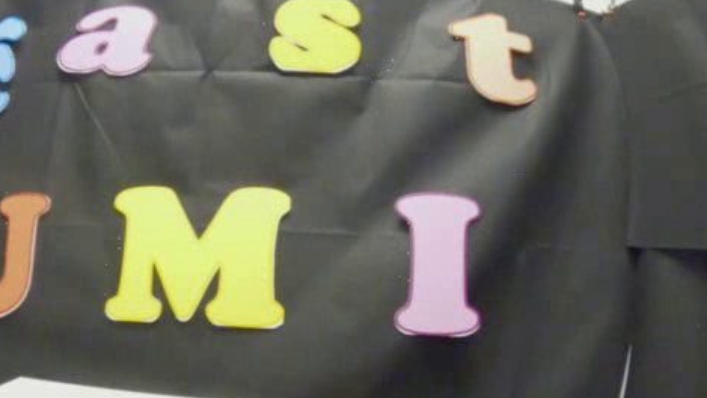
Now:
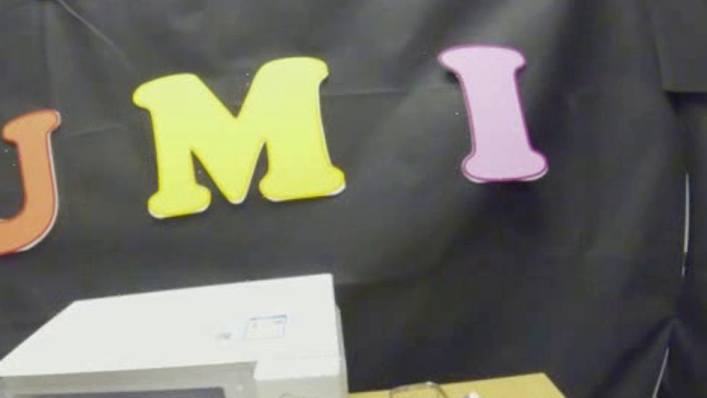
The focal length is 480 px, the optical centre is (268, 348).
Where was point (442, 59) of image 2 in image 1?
[399, 206]
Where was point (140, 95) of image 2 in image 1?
[121, 200]
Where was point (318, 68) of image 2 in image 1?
[282, 202]
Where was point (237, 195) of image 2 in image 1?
[184, 313]
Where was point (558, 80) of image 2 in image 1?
[512, 231]
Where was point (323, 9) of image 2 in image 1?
[301, 140]
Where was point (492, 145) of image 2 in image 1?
[428, 299]
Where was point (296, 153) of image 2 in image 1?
[245, 283]
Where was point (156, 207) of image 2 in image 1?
[112, 309]
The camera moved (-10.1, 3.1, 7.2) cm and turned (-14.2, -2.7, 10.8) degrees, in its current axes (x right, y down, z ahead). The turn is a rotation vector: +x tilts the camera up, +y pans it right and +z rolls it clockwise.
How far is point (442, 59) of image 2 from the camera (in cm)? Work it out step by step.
In image 1: (399, 206)
Lens distortion: too large to triangulate
Depth: about 66.7 cm
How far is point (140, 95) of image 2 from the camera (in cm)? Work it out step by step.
In image 1: (121, 200)
Lens distortion: too large to triangulate
Depth: about 75.6 cm
